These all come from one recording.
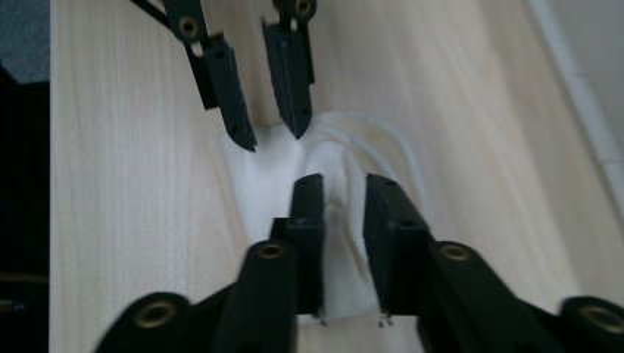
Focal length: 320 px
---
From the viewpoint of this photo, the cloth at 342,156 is 0.156 m away.
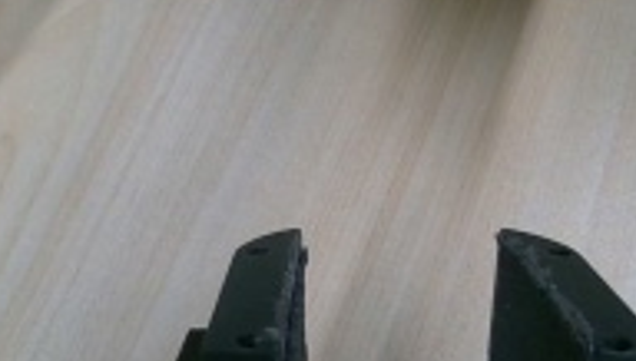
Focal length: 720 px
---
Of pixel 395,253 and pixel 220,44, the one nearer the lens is pixel 395,253.
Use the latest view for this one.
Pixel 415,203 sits 0.161 m from the camera.
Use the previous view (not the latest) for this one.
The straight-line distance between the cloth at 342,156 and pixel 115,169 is 0.110 m.
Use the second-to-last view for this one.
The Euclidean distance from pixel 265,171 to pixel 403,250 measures 0.097 m.
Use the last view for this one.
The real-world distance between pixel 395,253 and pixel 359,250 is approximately 0.008 m.
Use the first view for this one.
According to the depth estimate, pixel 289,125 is 0.130 m from the camera.
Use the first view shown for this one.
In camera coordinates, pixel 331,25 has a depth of 0.189 m.
